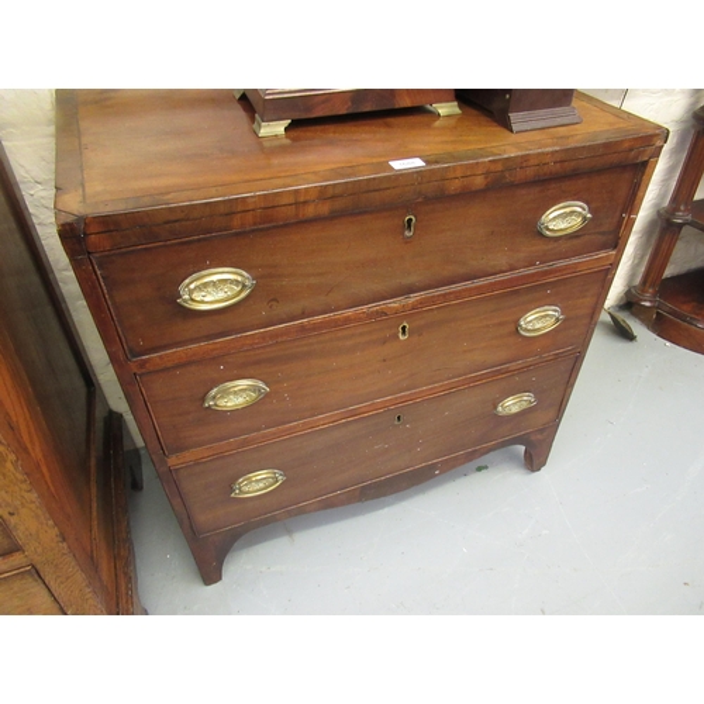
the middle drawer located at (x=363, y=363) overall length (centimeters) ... 73.4
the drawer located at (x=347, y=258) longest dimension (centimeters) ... 75.9
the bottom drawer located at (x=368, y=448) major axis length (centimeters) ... 71.7
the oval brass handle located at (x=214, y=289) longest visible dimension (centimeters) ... 10.4
